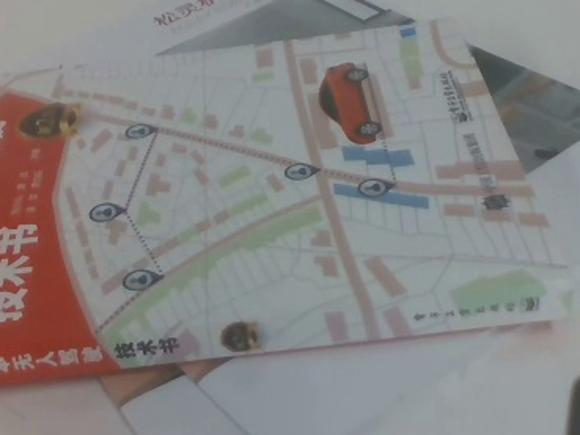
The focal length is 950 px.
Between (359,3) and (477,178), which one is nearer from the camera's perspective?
(477,178)

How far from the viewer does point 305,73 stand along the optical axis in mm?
410

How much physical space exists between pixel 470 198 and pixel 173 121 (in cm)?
12.7

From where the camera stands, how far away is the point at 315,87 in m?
0.400

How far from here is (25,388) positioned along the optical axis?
30.5cm

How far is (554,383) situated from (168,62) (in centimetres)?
22.7

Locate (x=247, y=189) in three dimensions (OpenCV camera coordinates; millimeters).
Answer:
(-15, -10, 347)

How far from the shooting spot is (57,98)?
0.407 m

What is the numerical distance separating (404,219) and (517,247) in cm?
3.9

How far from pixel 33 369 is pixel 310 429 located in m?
0.090

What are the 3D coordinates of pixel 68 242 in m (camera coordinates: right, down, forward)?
(-0.077, 0.009, 0.328)

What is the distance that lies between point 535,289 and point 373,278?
0.163 ft

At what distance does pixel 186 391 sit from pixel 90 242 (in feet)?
0.219

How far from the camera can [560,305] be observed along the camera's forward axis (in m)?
0.296

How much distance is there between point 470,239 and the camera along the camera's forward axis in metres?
0.315

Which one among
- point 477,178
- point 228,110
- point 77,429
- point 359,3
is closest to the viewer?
point 77,429

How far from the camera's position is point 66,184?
1.166 feet

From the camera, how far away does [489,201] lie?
0.328m

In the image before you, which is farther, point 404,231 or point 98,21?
point 98,21

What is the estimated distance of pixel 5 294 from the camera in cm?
31.0

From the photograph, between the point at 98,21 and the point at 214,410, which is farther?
the point at 98,21

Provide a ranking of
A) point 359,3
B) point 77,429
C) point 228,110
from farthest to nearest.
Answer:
point 359,3
point 228,110
point 77,429

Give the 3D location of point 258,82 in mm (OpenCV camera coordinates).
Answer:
(-13, -58, 407)
